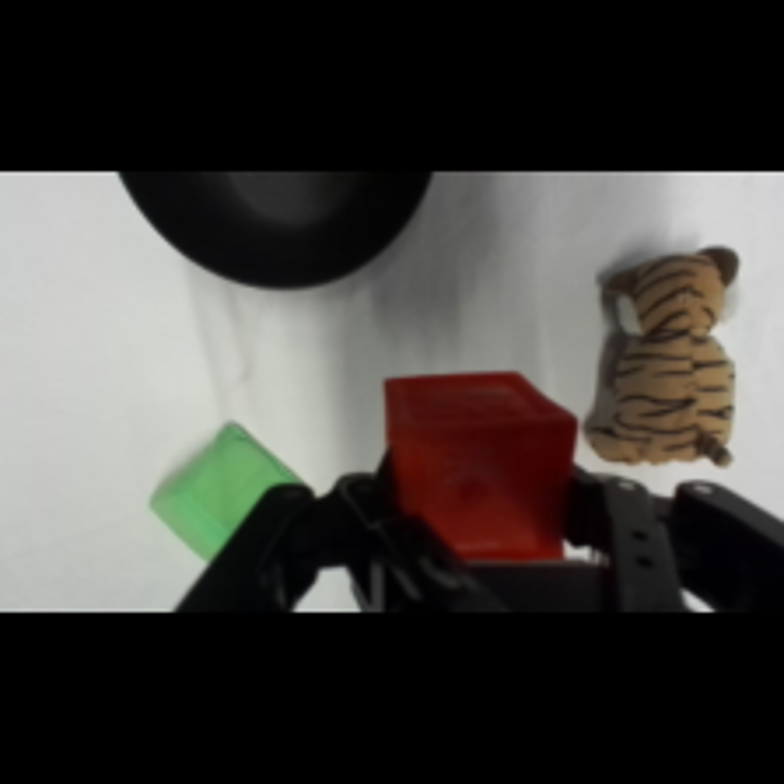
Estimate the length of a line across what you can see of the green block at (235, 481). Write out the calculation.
Real size ≈ 8.5 cm
Opposite edges: (180, 533), (267, 452)
Size in pixels = √((267 - 180)² + (533 - 452)²) = 119 px
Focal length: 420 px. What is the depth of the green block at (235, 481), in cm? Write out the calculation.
Distance = focal length × real size / size in pixels = 420 × 8.5 / 119 = 30.0 cm
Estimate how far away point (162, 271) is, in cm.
29.6
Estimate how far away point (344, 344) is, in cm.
31.1
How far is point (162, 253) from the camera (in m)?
0.293
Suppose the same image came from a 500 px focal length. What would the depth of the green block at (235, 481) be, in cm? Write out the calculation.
Distance = focal length × real size / size in pixels = 500 × 8.5 / 119 = 35.7 cm
